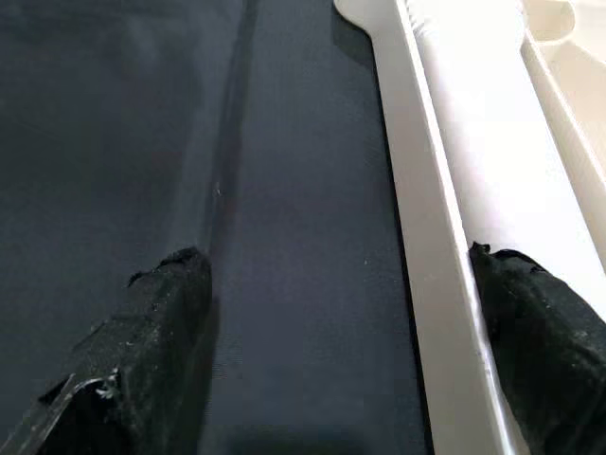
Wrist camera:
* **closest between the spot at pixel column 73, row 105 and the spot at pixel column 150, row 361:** the spot at pixel column 150, row 361
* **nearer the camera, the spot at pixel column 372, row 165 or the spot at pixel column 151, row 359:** the spot at pixel column 151, row 359
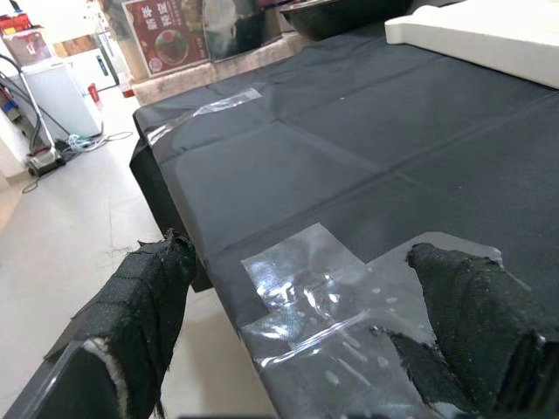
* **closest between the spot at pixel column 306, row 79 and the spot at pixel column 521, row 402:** the spot at pixel column 521, row 402
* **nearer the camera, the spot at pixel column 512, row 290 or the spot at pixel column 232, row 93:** the spot at pixel column 512, row 290
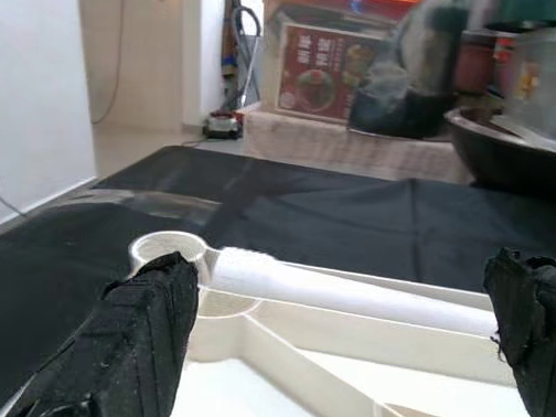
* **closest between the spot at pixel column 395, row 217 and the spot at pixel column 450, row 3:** the spot at pixel column 395, row 217
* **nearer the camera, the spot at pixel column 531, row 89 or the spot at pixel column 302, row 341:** the spot at pixel column 302, row 341
